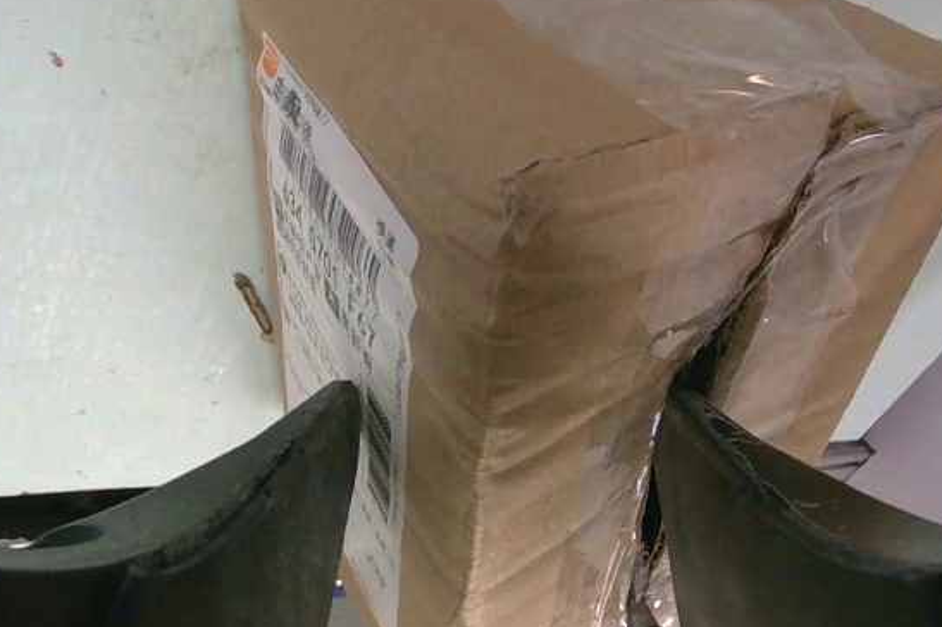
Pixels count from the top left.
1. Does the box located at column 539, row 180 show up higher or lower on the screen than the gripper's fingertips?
Higher.
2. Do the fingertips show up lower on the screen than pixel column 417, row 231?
Yes.
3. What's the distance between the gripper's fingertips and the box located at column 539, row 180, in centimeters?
7.5 centimeters.
